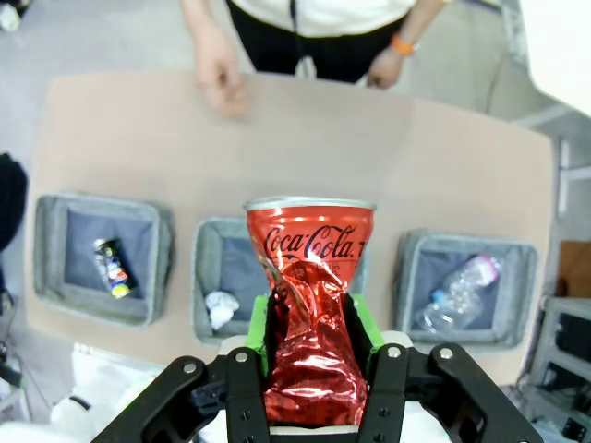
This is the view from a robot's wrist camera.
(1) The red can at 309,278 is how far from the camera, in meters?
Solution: 0.127 m
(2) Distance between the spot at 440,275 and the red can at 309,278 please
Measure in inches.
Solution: 22.5 in
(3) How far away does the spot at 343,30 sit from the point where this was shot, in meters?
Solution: 0.524 m
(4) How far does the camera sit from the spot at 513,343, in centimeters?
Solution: 56.6 cm
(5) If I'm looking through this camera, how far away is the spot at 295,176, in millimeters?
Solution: 617 mm
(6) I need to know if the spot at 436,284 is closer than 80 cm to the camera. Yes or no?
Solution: yes
